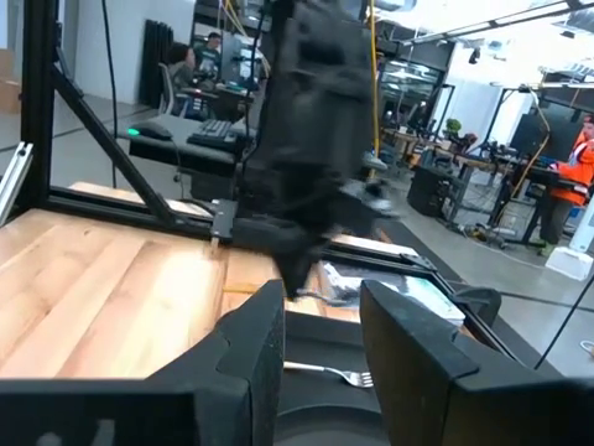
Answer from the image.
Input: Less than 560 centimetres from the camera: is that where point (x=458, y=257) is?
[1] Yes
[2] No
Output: [1] Yes
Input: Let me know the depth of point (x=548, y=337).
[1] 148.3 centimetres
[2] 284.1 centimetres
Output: [2] 284.1 centimetres
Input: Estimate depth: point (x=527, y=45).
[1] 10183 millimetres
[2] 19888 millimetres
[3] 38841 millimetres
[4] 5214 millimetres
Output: [4] 5214 millimetres
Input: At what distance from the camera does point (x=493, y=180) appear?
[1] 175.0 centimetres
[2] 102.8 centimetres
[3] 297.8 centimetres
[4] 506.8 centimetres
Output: [4] 506.8 centimetres
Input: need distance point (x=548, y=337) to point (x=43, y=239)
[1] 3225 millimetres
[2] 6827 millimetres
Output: [1] 3225 millimetres
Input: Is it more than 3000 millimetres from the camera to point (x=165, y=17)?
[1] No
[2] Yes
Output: [2] Yes
